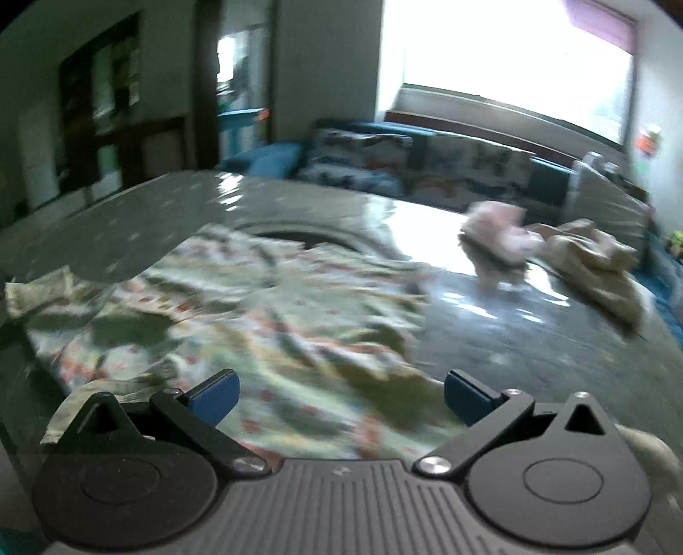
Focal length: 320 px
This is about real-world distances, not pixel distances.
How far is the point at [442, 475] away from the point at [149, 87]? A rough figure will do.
About 11 ft, straight-line.
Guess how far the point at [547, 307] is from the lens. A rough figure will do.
1 ft, roughly.
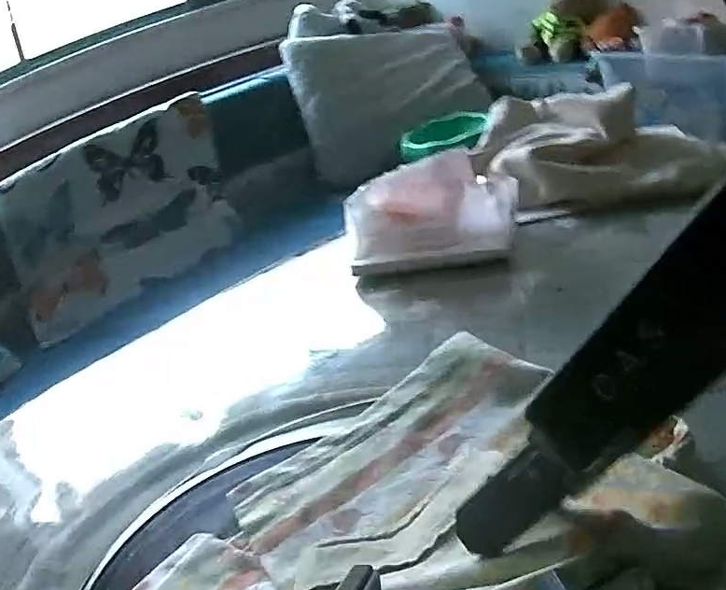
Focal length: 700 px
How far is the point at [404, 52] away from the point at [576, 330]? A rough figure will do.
About 6 ft, straight-line.
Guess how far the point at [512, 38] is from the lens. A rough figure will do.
7 ft, roughly.
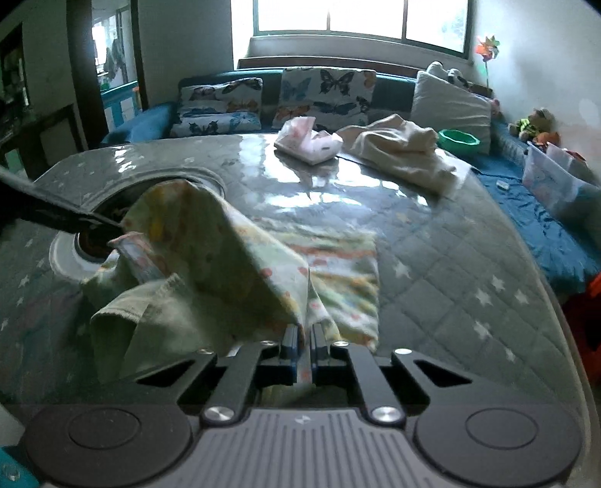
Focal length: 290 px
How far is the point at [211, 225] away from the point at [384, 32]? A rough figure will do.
About 9 ft, straight-line.
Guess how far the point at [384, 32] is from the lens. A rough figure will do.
7 ft, roughly.
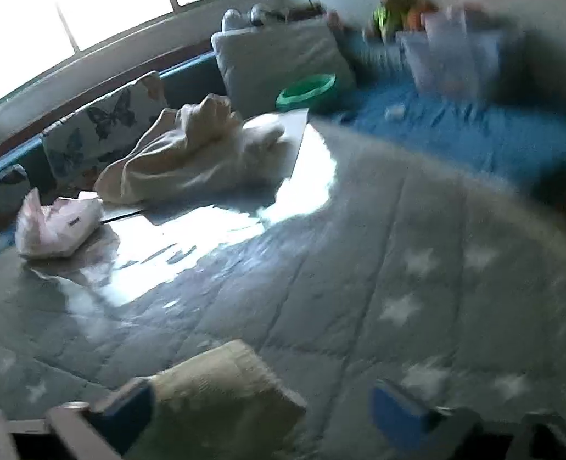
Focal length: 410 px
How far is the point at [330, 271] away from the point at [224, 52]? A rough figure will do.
About 6 ft, straight-line.
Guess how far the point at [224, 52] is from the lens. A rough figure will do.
6 ft, roughly.
